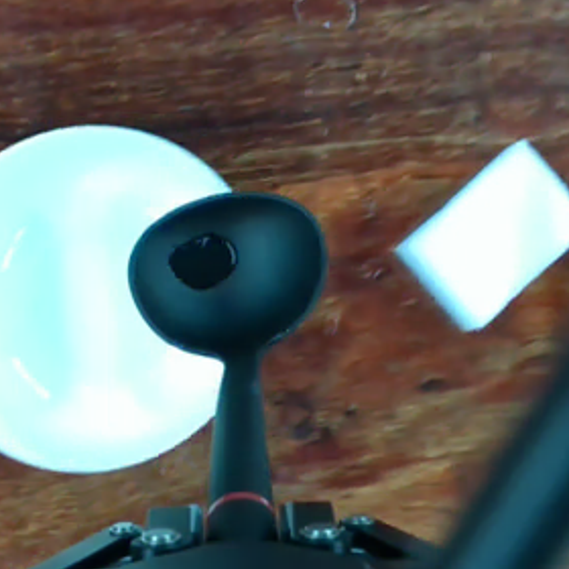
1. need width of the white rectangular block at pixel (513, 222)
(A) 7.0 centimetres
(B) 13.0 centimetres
A
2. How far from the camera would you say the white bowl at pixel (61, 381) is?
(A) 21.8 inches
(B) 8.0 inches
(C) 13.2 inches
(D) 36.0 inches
A
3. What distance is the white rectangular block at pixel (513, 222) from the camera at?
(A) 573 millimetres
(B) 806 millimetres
A
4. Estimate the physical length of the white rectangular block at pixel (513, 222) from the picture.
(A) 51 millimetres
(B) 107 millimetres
B
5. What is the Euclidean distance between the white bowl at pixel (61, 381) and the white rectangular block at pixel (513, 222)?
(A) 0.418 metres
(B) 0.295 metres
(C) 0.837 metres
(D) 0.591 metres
B
